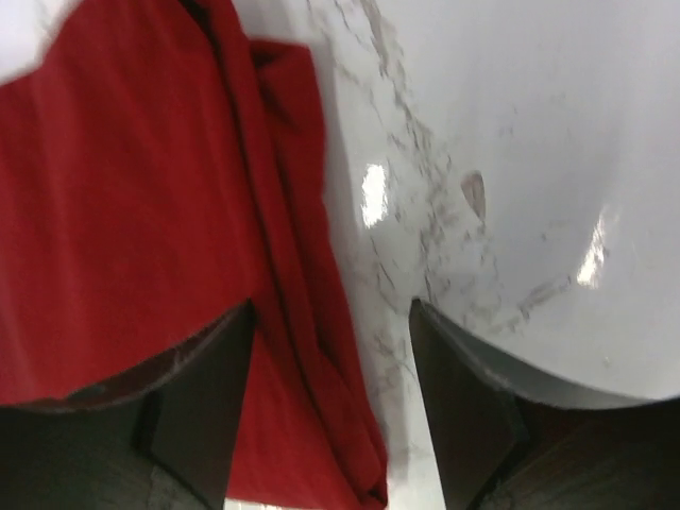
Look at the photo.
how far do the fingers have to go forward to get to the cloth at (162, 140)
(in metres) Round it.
0.05
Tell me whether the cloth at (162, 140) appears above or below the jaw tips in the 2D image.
above
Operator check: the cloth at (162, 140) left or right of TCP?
left
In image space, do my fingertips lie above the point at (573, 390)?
yes
